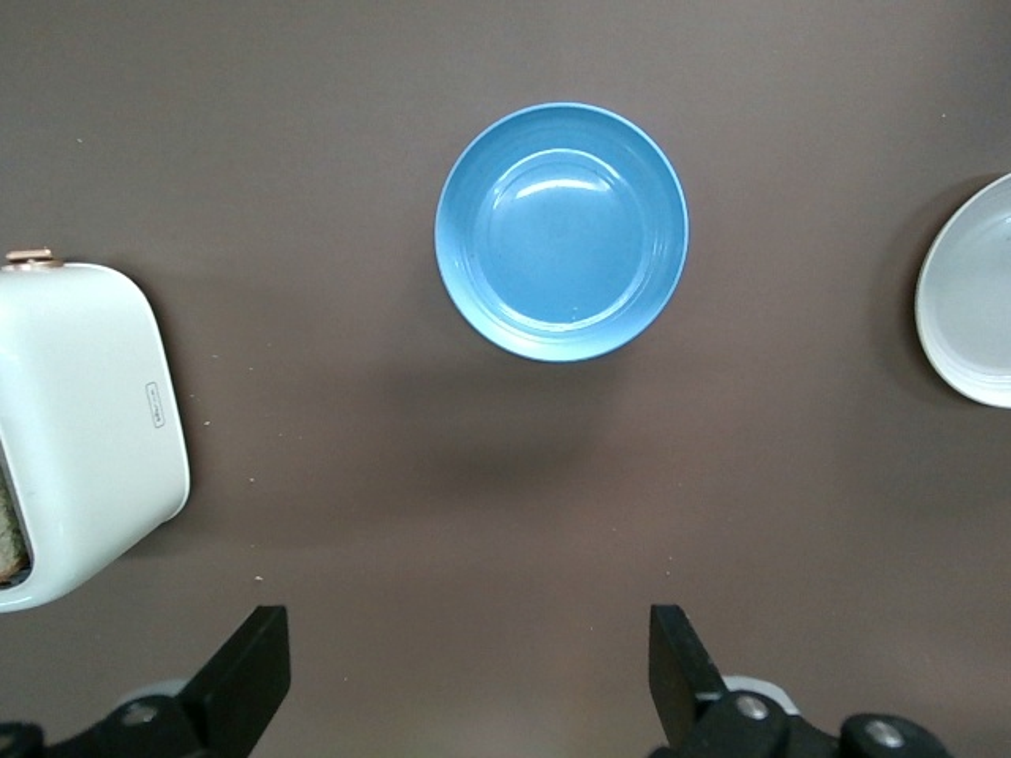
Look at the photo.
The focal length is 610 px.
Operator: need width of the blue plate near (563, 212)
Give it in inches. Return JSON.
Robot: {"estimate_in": 7.7}
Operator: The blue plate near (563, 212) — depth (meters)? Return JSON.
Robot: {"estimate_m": 0.494}
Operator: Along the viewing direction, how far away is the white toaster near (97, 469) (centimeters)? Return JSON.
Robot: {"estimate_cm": 42.7}
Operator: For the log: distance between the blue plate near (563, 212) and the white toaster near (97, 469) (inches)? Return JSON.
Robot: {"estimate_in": 15.5}
